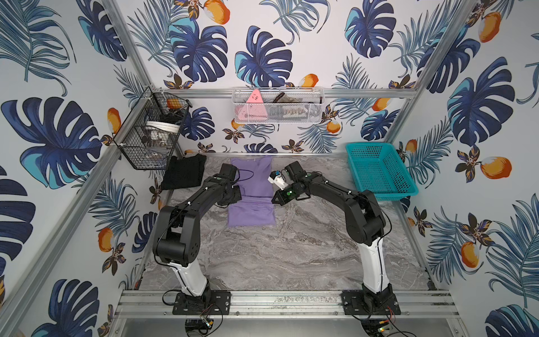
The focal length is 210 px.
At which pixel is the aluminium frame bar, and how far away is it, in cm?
(155, 93), 93.1 cm
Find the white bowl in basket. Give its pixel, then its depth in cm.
(168, 129), 81.3 cm
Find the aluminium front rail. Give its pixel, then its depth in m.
(132, 305), 0.773 m
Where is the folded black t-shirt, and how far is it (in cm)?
(185, 172), 111.8 cm
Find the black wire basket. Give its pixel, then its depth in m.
(147, 139), 0.950 m
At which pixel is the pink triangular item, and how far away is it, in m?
(254, 107), 0.943 m
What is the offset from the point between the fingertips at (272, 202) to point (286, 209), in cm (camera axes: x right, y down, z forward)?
7.0, 4.0, 5.5
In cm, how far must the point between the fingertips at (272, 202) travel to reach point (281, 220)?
9.8
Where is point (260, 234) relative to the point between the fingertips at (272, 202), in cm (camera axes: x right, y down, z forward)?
-5.4, 14.1, -2.8
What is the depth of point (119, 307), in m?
0.757
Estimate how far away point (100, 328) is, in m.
0.677
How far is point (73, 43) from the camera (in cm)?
58.2
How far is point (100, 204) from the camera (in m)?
0.673
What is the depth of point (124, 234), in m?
0.800
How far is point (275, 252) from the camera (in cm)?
88.6
